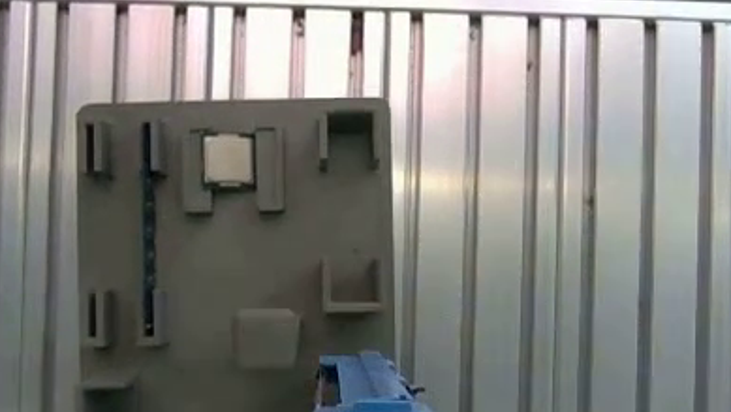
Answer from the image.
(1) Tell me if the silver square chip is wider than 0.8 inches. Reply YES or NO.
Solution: YES
